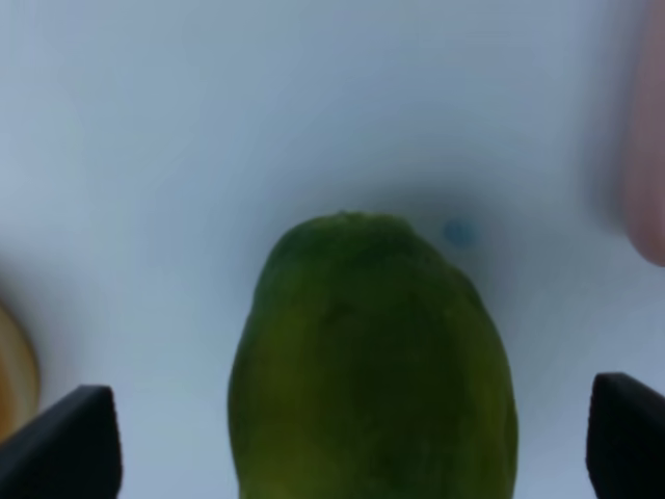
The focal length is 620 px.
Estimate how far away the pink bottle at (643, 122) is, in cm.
14.9
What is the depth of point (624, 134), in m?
0.154
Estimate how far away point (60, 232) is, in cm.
16.8
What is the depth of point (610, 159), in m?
0.156
